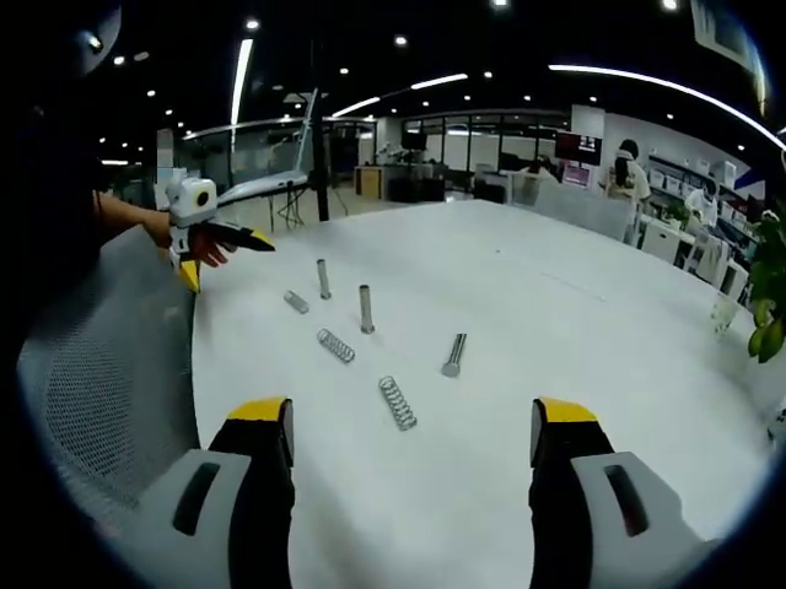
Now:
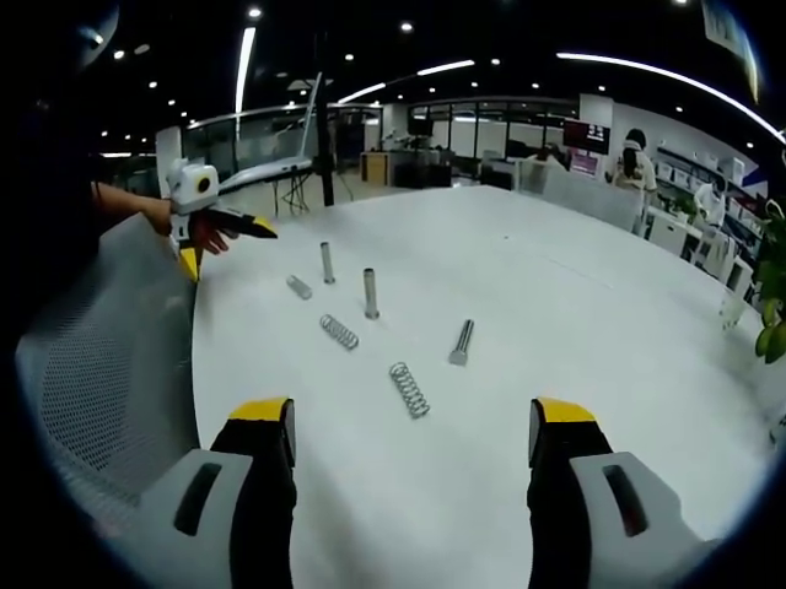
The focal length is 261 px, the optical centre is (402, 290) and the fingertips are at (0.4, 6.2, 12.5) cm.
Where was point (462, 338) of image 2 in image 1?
[454, 350]
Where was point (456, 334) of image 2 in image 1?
[448, 347]
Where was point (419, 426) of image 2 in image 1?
[409, 437]
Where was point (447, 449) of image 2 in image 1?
[438, 458]
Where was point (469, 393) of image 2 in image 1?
[462, 403]
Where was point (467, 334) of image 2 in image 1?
[459, 346]
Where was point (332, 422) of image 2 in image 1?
[328, 432]
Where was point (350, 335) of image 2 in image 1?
[347, 349]
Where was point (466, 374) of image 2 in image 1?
[458, 386]
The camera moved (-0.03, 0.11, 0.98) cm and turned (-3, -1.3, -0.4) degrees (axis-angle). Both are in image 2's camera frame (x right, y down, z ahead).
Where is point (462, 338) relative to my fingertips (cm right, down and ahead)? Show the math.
Match in image 1: (454, 350)
Lens distortion: small
With the camera's turn undone = (454, 350) rotated by (3, 1.3, 0.4) degrees = (459, 336)
Shift in x = 459 - 462 = -3 px, too small to triangulate
Estimated depth: about 25.2 cm
Right of the camera: about 6.0 cm
Down from the camera: about 4.7 cm
From the fingertips = (right, down, depth) - fingertips = (6.0, 4.7, 25.2) - (0.4, 6.2, 12.5) = (5.6, -1.5, 12.7) cm
Between the fingers? no
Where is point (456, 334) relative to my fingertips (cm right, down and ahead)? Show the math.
Match in image 1: (448, 347)
Lens distortion: small
With the camera's turn undone = (448, 347) rotated by (3, 1.3, 0.4) degrees = (453, 333)
Shift in x = 453 - 456 = -3 px, too small to triangulate
Estimated depth: about 27.2 cm
Right of the camera = (x - centre x) * depth / focal length = (456 - 402) * 27.2 / 261 = 5.6 cm
Down from the camera = (y - centre y) * depth / focal length = (334 - 290) * 27.2 / 261 = 4.6 cm
From the fingertips = (right, down, depth) - fingertips = (5.6, 4.6, 27.2) - (0.4, 6.2, 12.5) = (5.2, -1.6, 14.7) cm
Between the fingers? no
